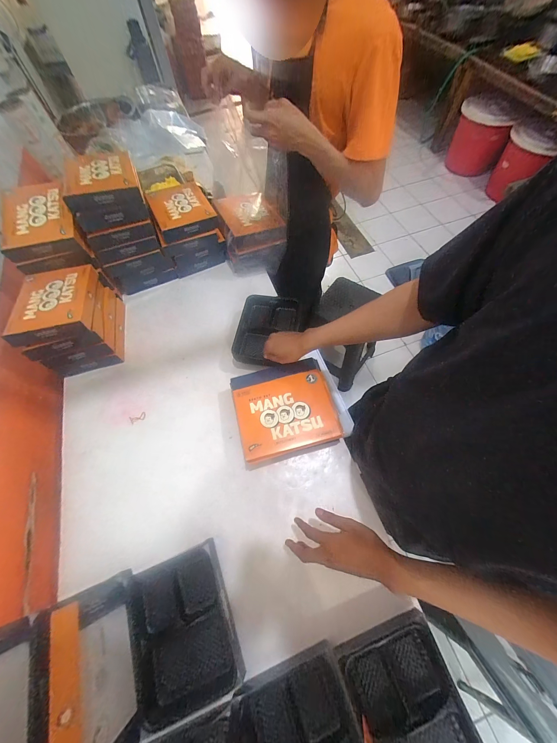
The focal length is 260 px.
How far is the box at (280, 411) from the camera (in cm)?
64.5
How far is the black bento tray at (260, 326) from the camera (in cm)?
77.5
